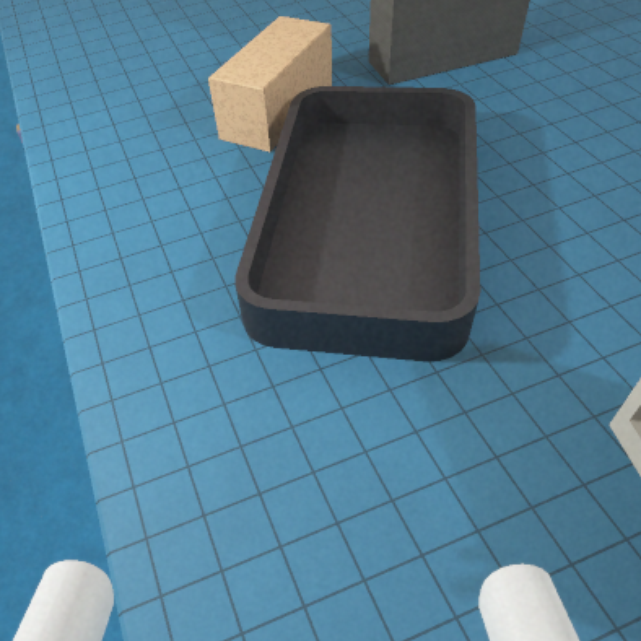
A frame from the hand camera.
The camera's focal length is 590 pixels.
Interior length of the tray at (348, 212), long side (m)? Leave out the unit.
0.172
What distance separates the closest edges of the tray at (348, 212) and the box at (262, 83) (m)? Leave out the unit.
0.007
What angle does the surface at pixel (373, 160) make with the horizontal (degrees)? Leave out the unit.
0
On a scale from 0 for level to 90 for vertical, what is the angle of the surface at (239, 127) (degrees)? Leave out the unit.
90
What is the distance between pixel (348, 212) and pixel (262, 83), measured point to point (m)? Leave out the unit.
0.094
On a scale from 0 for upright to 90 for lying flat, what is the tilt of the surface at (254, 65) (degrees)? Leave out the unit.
90
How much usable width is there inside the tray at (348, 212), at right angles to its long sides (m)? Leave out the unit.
0.095
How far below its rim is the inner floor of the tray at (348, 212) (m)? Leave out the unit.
0.021
